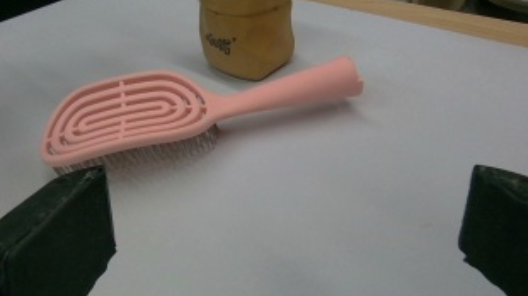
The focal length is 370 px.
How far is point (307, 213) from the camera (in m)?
0.207
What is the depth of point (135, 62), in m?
0.374
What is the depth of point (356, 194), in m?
0.213
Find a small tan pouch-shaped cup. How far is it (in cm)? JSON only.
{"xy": [246, 7], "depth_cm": 27.4}
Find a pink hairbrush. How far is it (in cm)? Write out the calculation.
Pixel: (135, 111)
Opposite edges: (44, 137), (355, 69)
Size in pixels = sqrt((355 - 44)**2 + (137 - 69)**2) = 318 px
True size ~ 21.3 cm
Distance = focal length * true size / size in pixels = 370 * 21.3 / 318 = 24.8 cm
